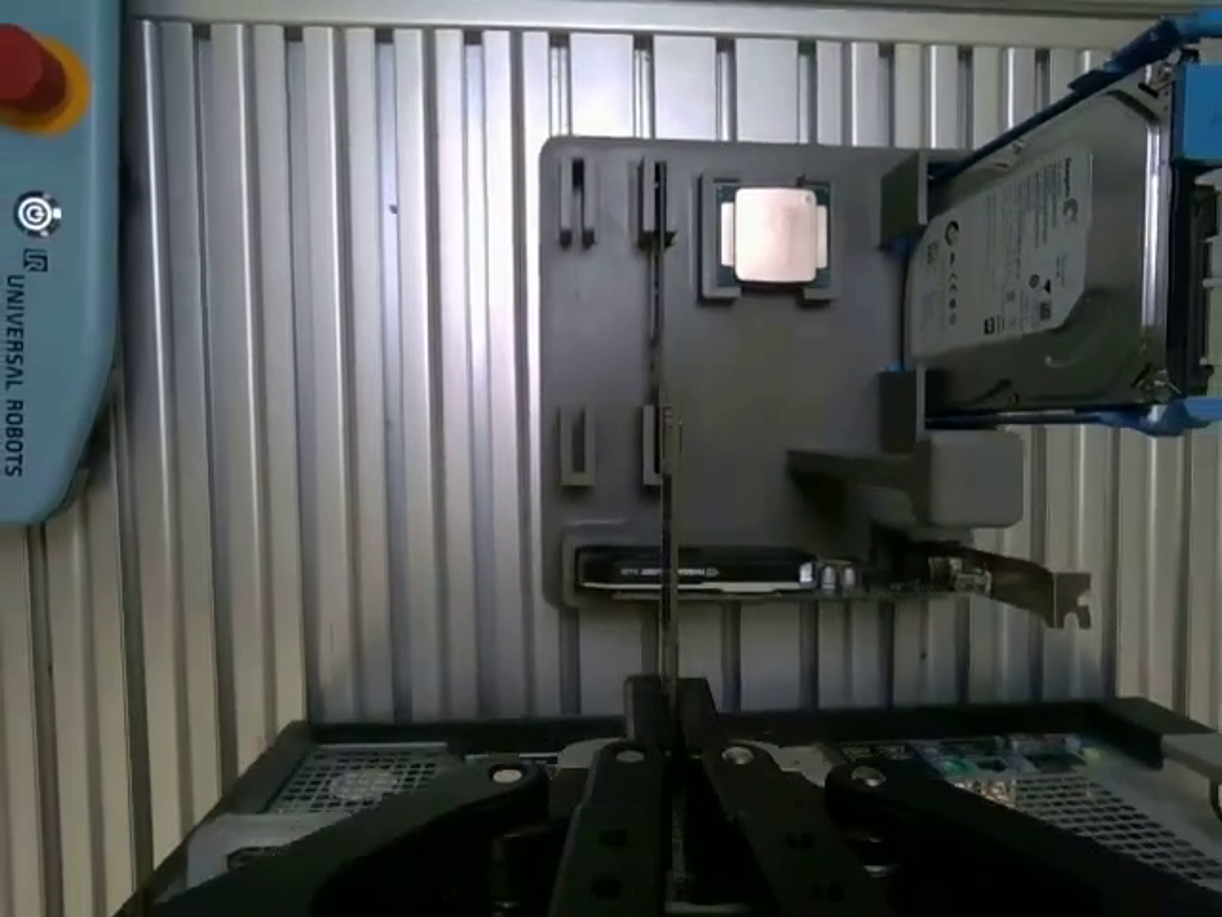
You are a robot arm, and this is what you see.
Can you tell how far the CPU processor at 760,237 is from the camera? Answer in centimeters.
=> 33.7 centimetres.
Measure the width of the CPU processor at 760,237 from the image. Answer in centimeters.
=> 5.7 centimetres.
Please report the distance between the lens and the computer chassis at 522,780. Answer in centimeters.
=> 9.7 centimetres.
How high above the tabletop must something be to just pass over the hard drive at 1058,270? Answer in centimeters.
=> 15.9 centimetres.
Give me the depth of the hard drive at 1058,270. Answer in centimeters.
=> 24.9 centimetres.
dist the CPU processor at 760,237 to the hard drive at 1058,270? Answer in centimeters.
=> 12.6 centimetres.
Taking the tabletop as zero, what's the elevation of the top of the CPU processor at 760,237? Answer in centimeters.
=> 2.4 centimetres.
